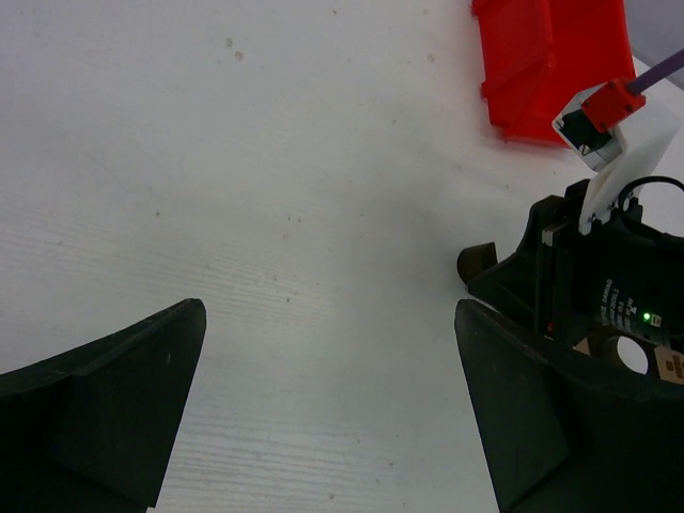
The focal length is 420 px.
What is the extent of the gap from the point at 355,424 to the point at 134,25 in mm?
314

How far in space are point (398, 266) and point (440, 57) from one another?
0.21m

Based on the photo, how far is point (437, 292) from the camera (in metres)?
0.35

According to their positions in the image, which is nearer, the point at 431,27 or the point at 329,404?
the point at 329,404

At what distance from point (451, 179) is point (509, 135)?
75 millimetres

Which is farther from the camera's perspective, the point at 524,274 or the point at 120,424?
the point at 524,274

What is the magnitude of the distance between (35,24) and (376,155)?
0.782ft

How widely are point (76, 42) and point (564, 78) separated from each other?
0.45 metres

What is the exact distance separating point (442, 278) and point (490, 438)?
244 mm

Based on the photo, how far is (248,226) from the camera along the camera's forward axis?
288 millimetres

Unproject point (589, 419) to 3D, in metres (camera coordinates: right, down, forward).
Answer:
(0.040, 0.026, 0.068)

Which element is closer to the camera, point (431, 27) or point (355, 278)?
point (355, 278)

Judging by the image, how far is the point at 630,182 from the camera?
8.89 inches

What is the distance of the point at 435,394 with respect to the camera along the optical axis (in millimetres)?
335

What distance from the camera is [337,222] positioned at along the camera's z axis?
31.8cm

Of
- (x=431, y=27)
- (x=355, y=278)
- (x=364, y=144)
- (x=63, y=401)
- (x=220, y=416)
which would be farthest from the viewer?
(x=431, y=27)

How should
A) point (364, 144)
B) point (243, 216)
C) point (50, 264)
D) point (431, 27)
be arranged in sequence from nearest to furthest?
point (50, 264)
point (243, 216)
point (364, 144)
point (431, 27)

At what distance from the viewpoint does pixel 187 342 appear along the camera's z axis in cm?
13.4

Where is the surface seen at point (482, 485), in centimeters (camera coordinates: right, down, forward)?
(11.1, 18.8, 34.3)

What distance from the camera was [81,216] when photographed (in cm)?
24.5

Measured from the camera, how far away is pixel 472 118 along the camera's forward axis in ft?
1.30

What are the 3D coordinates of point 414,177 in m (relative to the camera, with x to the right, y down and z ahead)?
(0.056, -0.070, 0.356)

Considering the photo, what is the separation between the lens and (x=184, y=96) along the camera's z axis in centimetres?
28.1
